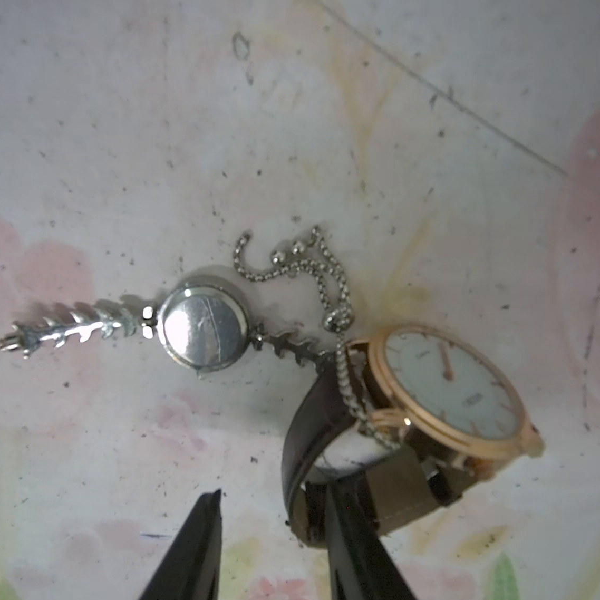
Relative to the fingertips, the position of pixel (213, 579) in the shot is lower.
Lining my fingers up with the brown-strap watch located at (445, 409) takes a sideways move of 0.04 m to the right.
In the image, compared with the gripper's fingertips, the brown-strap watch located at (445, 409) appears higher.
